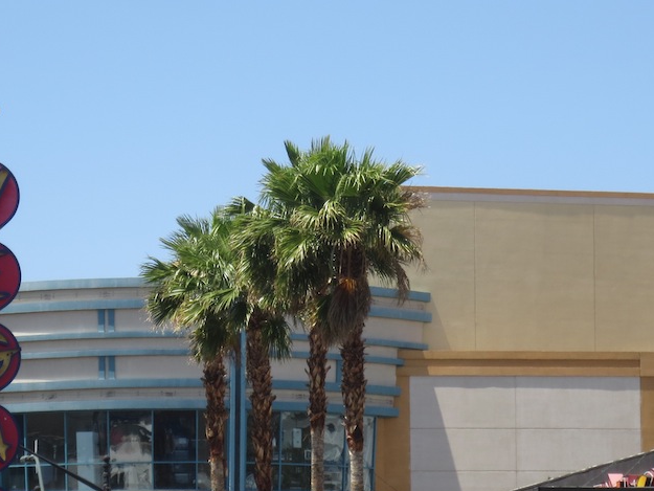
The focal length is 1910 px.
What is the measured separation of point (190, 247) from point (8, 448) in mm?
8957

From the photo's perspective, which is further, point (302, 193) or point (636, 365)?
point (636, 365)

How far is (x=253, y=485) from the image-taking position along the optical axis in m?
65.0

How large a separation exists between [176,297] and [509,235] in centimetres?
2910

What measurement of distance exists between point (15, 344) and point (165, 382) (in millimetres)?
29485

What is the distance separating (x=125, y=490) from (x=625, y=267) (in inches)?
763

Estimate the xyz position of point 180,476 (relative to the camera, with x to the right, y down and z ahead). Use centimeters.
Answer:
(-479, 758, 6218)

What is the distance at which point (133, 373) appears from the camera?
62.3m

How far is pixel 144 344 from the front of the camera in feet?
204

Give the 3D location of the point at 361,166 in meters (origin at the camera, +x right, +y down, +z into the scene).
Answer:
(0.62, -1.40, 34.34)

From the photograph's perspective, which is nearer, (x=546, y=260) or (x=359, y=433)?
(x=359, y=433)

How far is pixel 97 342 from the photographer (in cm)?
6226

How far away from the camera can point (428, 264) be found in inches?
2631

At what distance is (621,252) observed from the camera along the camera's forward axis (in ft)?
222

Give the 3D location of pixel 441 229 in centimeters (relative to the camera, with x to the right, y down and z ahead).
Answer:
(396, -54, 6682)

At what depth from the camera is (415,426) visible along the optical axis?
65.5 meters

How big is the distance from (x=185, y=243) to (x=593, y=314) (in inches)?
1178

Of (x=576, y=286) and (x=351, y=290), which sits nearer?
(x=351, y=290)

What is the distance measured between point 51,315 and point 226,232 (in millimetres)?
24778

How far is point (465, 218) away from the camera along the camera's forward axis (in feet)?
220

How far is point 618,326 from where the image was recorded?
67184 millimetres
